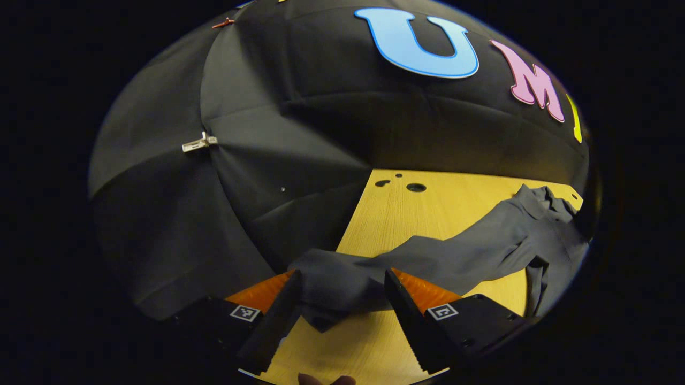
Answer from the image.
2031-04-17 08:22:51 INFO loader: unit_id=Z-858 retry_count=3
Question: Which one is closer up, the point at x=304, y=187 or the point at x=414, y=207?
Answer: the point at x=414, y=207

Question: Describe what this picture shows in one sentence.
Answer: A fisheye view from a gripper shows its two jaws over a light wooden table with a dark grey piece of cloth on it, in front of black fabric decorated with colourful letters.

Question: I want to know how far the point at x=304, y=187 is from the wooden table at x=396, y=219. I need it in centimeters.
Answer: roughly 30.0 centimetres

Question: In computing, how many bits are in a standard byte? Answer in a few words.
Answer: Eight bits

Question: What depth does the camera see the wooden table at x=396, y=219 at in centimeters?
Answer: roughly 32.7 centimetres

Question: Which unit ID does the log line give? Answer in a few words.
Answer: Z-858

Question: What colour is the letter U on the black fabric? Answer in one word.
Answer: Blue

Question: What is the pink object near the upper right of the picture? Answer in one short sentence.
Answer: It is a decorative letter M.

